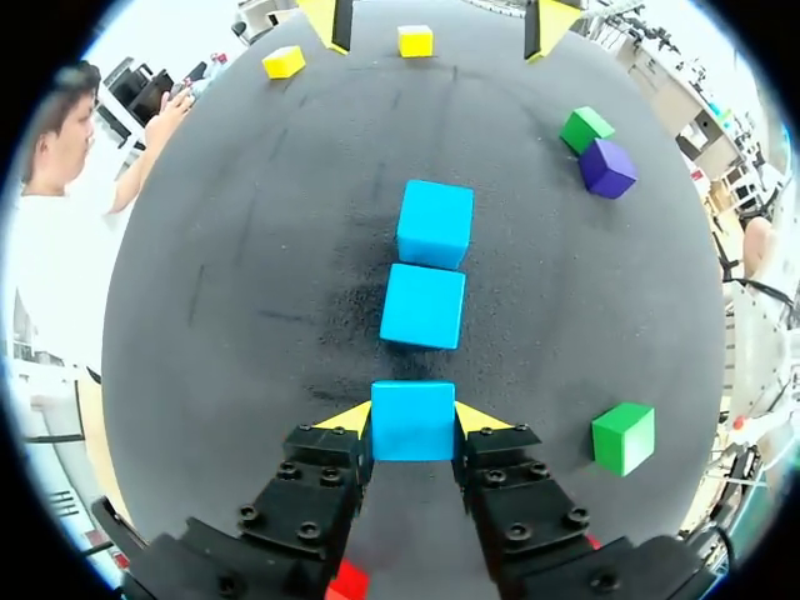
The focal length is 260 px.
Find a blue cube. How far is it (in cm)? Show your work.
Position in the image: (434, 224)
Opposite edges: (399, 219), (469, 230)
Size in the image = √((469 − 399)² + (230 − 219)²) = 71 px
Actual size ≈ 3.0 cm
Distance = focal length × actual size ÷ size in the image = 260 × 3.0 ÷ 71 = 11.0 cm
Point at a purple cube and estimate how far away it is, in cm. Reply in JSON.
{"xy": [606, 168], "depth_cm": 11.8}
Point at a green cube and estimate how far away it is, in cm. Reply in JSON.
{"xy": [615, 453], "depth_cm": 9.3}
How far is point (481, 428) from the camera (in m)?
0.081
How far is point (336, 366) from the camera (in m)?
0.126
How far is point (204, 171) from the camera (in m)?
0.152
